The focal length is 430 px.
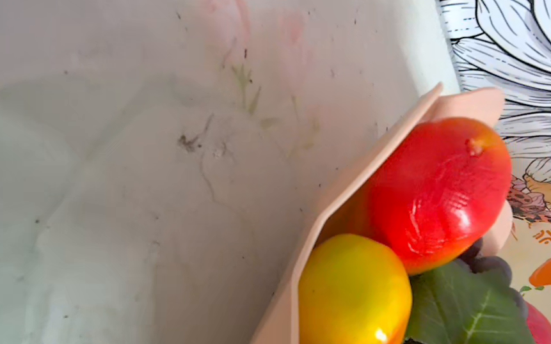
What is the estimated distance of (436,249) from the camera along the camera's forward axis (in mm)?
148

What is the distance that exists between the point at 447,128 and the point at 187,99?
3.62 inches

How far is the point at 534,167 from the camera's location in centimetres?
48.7

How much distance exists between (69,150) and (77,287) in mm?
34

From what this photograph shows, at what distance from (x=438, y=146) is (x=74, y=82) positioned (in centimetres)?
11.4

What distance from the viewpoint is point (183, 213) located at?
14.5cm

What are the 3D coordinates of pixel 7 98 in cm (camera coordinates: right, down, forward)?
(-5.9, -1.5, 10.4)

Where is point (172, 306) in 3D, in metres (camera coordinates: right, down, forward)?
(-0.034, 0.042, 0.145)

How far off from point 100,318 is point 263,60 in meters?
0.100

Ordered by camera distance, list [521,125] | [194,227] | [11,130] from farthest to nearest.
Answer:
[521,125] > [194,227] > [11,130]

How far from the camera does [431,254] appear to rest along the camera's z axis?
149mm

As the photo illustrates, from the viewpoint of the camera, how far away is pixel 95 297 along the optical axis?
124 mm

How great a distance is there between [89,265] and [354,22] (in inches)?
6.24

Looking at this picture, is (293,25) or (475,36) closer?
(293,25)

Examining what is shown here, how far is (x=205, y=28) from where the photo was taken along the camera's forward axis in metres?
0.145

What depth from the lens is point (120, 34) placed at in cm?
12.4

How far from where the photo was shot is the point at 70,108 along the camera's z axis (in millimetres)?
115

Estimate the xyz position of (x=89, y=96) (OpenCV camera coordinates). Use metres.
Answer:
(-0.047, -0.018, 0.118)

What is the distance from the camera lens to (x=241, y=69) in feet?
0.523

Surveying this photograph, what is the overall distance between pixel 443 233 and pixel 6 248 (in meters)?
0.128

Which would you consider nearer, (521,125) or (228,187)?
(228,187)

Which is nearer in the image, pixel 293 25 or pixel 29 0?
pixel 29 0

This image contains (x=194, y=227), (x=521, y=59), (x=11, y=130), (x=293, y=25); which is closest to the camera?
(x=11, y=130)
